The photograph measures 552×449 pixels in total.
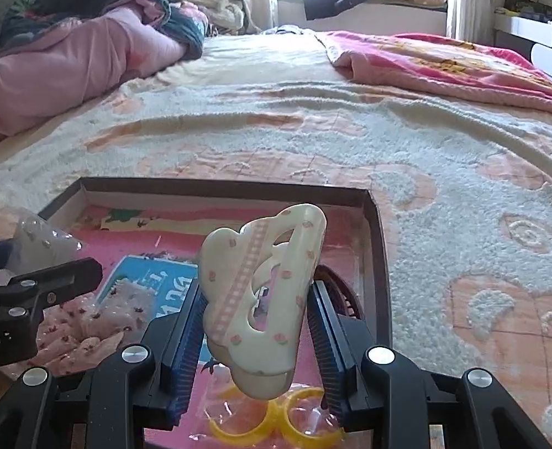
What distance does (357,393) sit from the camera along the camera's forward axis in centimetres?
6.9

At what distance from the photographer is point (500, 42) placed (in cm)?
197.7

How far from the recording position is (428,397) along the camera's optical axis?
6.7 cm

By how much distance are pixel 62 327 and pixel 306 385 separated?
0.15 metres

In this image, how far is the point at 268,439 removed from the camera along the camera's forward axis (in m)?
0.15

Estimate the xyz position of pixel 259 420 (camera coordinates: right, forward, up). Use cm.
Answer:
(-0.7, 15.1, -9.9)

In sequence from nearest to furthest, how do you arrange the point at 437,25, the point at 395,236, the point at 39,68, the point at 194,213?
the point at 395,236 < the point at 194,213 < the point at 39,68 < the point at 437,25

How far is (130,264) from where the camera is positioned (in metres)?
0.26

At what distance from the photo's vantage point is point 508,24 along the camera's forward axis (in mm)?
1777

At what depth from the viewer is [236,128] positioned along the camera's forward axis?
0.50 m

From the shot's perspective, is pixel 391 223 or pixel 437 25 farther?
pixel 437 25

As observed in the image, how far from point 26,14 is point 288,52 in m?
0.96

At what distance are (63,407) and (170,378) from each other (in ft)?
0.09

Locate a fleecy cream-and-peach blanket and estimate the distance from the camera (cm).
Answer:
(508, 230), 27.7 cm

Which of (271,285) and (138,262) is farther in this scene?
(138,262)

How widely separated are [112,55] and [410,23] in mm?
2375

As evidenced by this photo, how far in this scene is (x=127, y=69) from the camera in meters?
0.80

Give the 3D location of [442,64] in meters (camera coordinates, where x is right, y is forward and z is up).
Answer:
(0.476, 0.794, 0.439)
